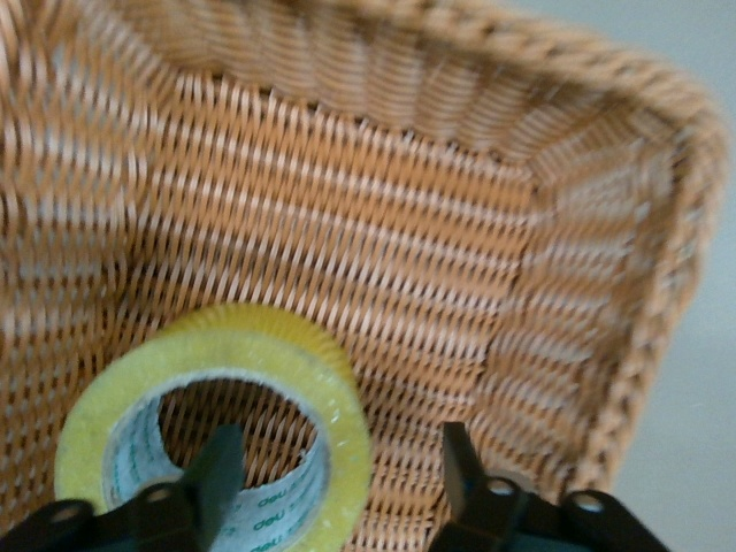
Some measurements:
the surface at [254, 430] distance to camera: 208 millimetres
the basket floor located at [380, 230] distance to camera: 194 millimetres
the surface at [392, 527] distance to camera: 214 millimetres
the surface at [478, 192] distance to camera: 194 millimetres
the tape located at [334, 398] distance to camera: 155 millimetres
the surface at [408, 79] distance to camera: 165 millimetres
